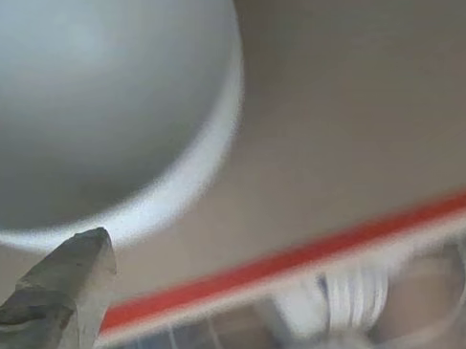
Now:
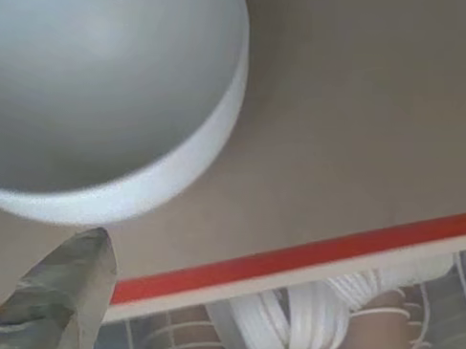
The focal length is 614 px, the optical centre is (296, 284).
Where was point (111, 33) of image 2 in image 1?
[99, 42]
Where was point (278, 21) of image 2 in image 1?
out of view
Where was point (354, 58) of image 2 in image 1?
[355, 27]
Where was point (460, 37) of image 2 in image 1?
out of view
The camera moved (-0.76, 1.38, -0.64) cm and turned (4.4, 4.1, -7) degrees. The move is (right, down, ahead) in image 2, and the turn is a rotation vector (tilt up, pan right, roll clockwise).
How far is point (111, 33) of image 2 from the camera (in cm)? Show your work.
Same point in image 1: (99, 42)
Lens distortion: small
Corrected for the turn = (99, 42) rotated by (-4.4, -4.1, 7) degrees = (84, 65)
Disparity in y = 65 - 33 = 32 px
Pixels from centre = 65 - 284 = -219 px
Depth = (focal length × move down - pixels from centre × move ahead) / disparity = (614 × 1.38 - (-219) × (-0.64)) / 32 = (847.32 - 140.16) / 32 = 707.16 / 32 = 22.1 cm
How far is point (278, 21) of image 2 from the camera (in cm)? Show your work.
Same point in image 1: out of view, so can't triangulate
Depth ≈ 25.6 cm
